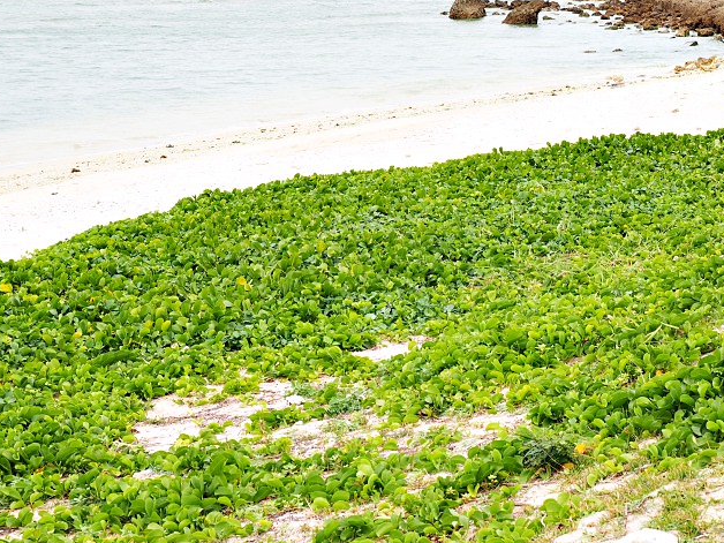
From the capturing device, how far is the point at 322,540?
6.53 metres

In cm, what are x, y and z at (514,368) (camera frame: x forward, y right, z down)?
(873, 143, 91)

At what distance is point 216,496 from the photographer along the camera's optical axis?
24.2 ft

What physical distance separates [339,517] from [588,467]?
1.83 metres

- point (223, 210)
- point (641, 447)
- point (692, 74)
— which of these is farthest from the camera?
point (692, 74)

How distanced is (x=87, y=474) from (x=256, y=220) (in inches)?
289

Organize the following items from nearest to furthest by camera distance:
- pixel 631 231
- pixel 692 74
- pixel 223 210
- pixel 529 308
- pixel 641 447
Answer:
1. pixel 641 447
2. pixel 529 308
3. pixel 631 231
4. pixel 223 210
5. pixel 692 74

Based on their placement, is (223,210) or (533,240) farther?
(223,210)

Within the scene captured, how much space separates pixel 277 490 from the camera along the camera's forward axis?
743cm

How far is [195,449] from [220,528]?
1260mm

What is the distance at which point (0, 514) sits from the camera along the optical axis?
7524 millimetres

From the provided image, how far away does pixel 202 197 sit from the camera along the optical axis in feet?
55.0

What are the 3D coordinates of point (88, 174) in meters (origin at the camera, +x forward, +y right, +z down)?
(22.89, -6.55, -2.34)

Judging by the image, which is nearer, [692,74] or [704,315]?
[704,315]

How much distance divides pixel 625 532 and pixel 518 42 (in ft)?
157

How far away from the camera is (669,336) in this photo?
843cm

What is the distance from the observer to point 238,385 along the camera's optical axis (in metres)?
9.78

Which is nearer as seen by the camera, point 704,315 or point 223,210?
point 704,315

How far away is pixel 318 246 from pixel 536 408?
6.14 m

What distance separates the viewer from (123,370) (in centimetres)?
1030

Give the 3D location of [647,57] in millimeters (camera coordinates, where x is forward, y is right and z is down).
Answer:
(43230, 13566, -10196)

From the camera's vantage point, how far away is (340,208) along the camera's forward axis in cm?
1510

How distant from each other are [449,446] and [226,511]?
1839mm
